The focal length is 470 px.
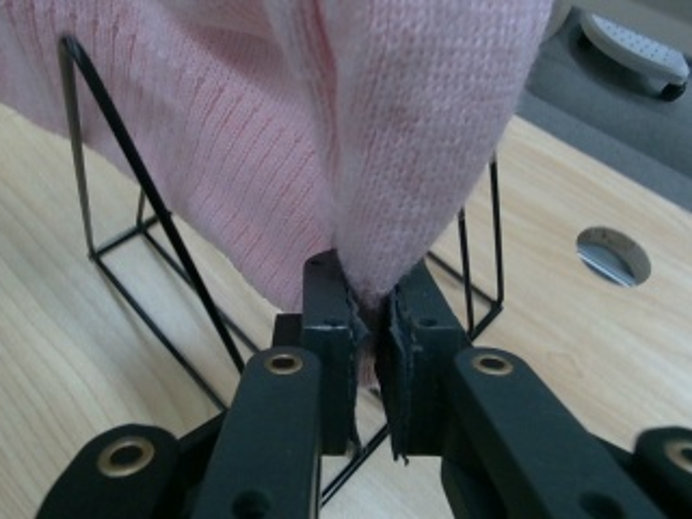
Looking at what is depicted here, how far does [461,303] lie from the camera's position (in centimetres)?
28.4

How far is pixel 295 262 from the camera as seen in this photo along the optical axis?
0.137m

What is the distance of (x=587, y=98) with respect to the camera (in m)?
1.482

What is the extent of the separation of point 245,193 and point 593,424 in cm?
22.2

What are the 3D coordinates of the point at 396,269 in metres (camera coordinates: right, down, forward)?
(0.010, 0.002, 0.092)

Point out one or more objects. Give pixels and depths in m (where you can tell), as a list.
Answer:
- wire rack (132, 236)
- beanie (297, 139): 0.117 m

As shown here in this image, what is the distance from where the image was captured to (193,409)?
228 millimetres

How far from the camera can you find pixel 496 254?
0.987ft

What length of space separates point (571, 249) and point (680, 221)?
98 mm

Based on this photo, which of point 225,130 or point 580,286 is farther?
point 580,286

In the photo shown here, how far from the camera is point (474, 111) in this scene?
7.2 centimetres

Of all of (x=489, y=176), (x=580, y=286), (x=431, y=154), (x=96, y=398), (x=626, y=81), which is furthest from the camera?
(x=626, y=81)

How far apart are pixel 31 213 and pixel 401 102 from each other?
29.6cm

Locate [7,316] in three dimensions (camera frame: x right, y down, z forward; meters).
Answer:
(-0.183, 0.031, 0.242)

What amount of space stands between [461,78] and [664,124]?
1.701 meters

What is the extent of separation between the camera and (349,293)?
96 millimetres

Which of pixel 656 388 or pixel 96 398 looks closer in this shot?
pixel 96 398

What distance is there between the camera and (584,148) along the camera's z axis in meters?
1.336
